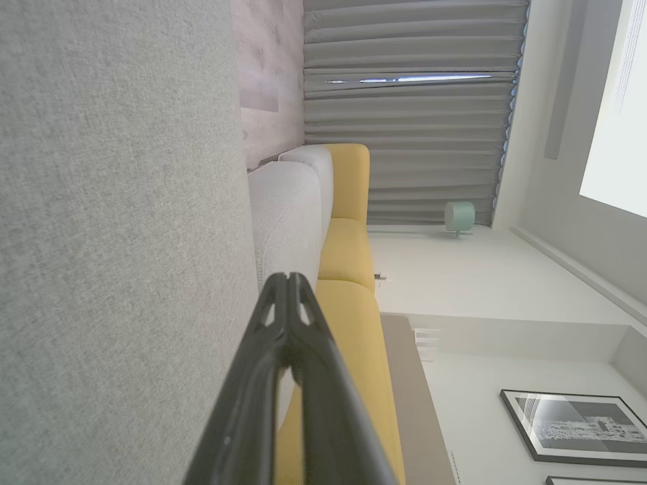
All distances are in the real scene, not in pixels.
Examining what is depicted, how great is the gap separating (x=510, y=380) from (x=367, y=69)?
2.918m

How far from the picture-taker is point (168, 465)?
0.193 metres

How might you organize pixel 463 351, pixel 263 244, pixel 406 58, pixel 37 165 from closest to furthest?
1. pixel 37 165
2. pixel 263 244
3. pixel 463 351
4. pixel 406 58

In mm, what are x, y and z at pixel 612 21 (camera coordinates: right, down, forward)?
(2089, -1602, 2537)

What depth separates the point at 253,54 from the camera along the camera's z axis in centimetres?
161.4

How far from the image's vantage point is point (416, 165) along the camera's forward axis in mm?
3608

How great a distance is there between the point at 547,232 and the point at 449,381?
6.739 feet

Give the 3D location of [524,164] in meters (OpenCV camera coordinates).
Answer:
(1.970, -0.771, 3.477)

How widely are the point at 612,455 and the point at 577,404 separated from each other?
0.957 feet

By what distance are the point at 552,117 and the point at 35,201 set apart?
3.956 m

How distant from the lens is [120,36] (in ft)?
0.500

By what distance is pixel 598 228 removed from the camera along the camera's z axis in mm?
2595

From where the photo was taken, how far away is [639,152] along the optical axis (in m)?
2.373

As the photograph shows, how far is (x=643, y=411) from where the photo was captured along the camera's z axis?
1687 mm

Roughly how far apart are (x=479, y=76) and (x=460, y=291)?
2.200m

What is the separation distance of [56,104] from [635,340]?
2648mm

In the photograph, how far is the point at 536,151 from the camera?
3427 mm

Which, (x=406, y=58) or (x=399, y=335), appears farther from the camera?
(x=406, y=58)

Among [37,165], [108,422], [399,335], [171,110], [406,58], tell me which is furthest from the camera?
[406,58]

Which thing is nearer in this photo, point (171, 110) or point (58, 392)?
point (58, 392)

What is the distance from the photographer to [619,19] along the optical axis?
8.157 feet

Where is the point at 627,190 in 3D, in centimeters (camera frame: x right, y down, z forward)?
(207.2, -35.5, 241.9)

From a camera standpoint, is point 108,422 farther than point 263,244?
No
